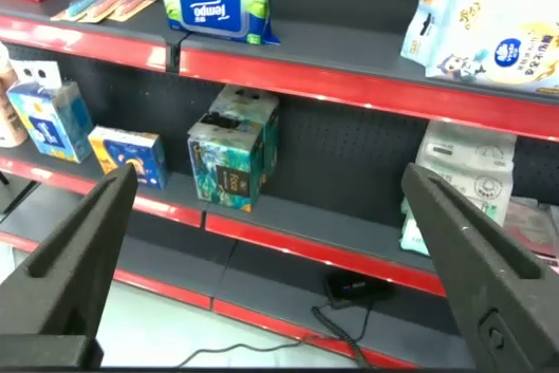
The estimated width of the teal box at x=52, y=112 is 6 inches.
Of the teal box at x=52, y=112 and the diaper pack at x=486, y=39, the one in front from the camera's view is the diaper pack.
